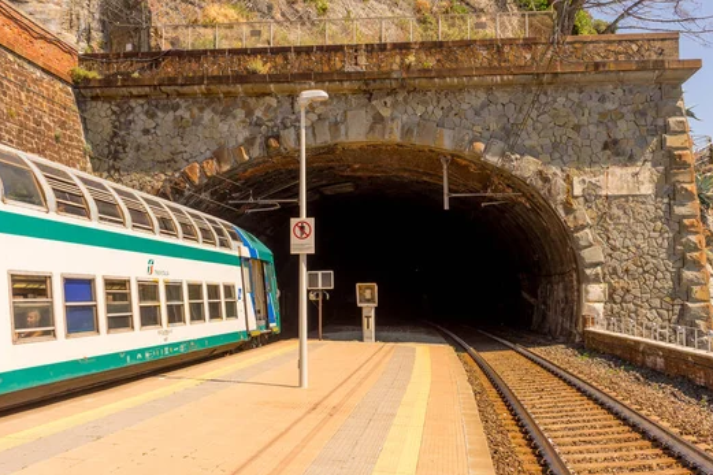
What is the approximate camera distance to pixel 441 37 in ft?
71.5

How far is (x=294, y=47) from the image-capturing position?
805 inches

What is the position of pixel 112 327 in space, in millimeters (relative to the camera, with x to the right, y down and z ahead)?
(-3740, 1386, 10581)

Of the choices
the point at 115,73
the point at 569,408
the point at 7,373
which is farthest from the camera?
the point at 115,73

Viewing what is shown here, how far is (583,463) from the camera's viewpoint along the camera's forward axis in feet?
26.8

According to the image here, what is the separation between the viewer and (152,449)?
22.8ft

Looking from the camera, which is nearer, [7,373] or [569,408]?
[7,373]

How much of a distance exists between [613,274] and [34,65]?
1688cm

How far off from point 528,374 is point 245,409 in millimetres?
8707

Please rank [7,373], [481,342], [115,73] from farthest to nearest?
[481,342] > [115,73] > [7,373]

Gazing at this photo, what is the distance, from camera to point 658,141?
19956mm

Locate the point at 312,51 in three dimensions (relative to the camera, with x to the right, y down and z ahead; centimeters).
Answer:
(-129, -547, 2043)

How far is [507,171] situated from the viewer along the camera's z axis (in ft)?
65.8

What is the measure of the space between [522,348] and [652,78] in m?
8.67

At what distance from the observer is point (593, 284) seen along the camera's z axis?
19811 mm

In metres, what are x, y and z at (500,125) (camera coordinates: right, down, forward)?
(4.12, -3.23, 20.10)

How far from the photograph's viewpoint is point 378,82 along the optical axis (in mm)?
20026

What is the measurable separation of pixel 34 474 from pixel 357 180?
74.7 feet

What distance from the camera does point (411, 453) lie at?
7291 millimetres

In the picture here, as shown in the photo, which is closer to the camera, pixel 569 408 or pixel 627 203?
pixel 569 408

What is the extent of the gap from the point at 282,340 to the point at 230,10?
15.1m

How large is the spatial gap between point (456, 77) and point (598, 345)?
27.4 ft
